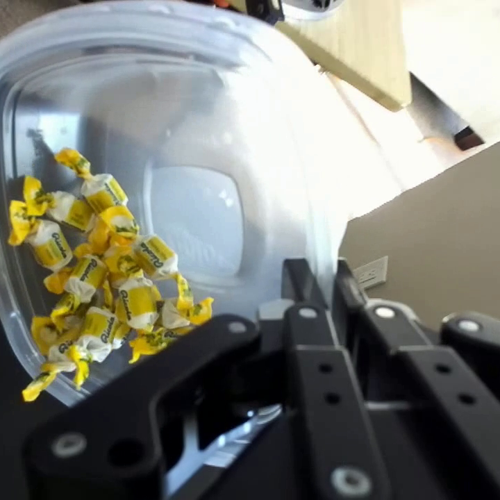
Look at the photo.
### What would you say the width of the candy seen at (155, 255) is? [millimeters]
14 mm.

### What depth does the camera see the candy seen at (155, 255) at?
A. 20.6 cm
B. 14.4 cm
A.

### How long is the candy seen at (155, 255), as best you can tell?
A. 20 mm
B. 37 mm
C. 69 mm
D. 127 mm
A.

